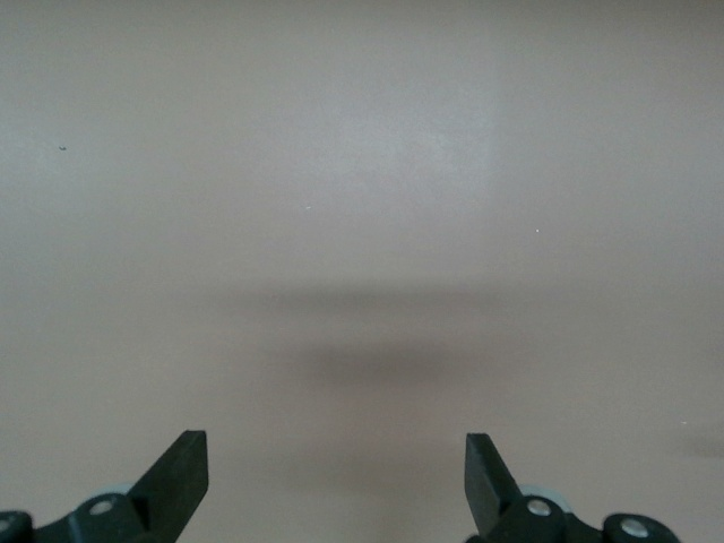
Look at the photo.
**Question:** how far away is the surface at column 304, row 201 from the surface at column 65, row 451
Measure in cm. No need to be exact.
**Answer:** 49 cm

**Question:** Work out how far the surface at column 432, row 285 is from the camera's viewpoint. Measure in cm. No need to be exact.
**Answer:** 54 cm

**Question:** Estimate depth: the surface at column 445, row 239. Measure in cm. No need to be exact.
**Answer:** 53 cm

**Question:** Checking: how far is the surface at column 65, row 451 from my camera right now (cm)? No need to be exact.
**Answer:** 61 cm

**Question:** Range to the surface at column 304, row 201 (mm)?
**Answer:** 536 mm

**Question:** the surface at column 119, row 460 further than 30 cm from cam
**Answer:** yep

